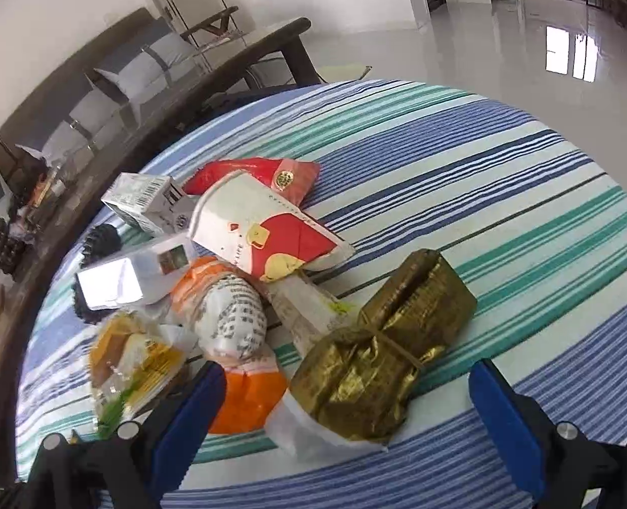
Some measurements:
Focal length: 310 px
Taking depth into account, the spot at column 577, row 357 and the spot at column 278, row 119 are 0.338 meters apart.
In the real scene, the spot at column 210, row 258 and the spot at column 573, row 139 are separated by 1.185 meters, point to point.
The estimated distance from the spot at column 256, row 199 to the spot at column 119, row 223 is 0.278 meters.
From the lens, the spot at column 256, row 199 is about 0.161 meters away.
From where the picture was taken, the spot at column 278, row 119 is about 0.323 meters away.
The distance between the lens and the spot at column 577, row 357 is 0.095 meters.
Looking at the spot at column 573, row 139 and the spot at column 119, row 223, the camera sits closer to the spot at column 119, row 223.
